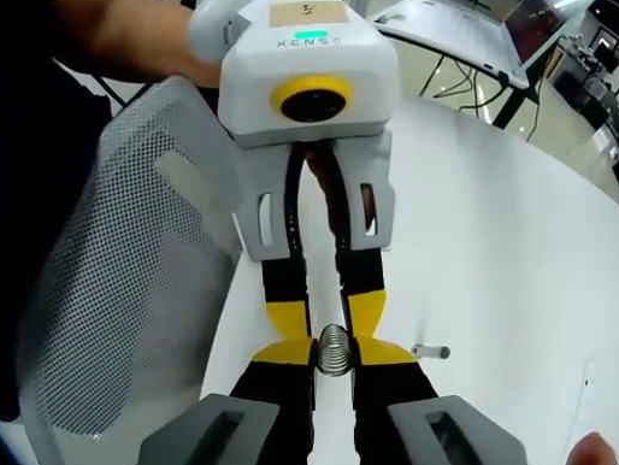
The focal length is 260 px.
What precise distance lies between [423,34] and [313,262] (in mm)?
347

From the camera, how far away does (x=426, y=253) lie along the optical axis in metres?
0.27

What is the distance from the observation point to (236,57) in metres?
0.06

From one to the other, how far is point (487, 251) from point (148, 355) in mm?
414

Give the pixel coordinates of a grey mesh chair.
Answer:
(123,281)

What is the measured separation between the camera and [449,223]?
291mm

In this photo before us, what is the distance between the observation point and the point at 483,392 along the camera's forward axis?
0.20 metres

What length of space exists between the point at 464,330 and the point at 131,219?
35.1cm

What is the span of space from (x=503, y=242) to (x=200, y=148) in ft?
1.29

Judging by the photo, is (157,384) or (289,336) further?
(157,384)

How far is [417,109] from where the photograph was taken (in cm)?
38.8

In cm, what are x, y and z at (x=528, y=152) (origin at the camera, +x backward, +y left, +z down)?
(-36.5, -44.9, -16.7)

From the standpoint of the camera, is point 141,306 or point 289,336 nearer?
point 289,336

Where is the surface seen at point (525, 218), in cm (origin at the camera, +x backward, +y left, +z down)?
(-29.8, -34.1, -2.1)

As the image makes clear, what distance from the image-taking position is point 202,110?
0.20m

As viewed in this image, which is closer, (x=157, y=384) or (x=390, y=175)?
(x=157, y=384)

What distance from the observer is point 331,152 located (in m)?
0.12

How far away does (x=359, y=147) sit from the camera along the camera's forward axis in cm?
12.2
